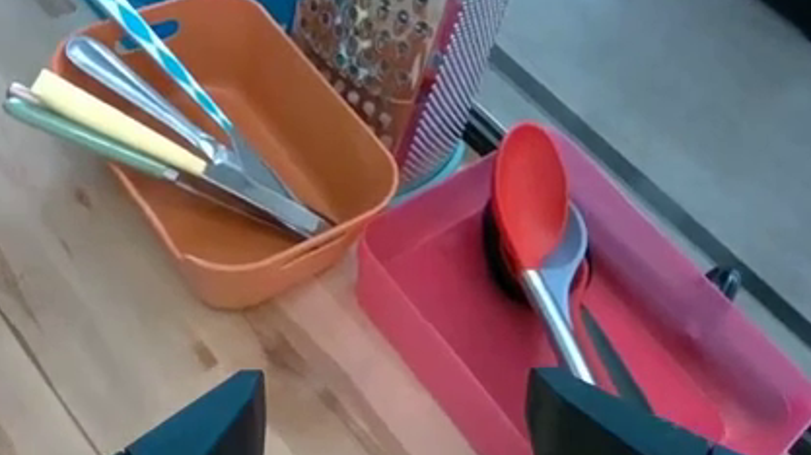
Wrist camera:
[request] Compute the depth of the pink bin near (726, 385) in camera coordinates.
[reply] 0.434 metres
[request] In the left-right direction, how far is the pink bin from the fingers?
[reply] 0.249 metres right
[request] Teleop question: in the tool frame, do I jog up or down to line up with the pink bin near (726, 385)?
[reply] down
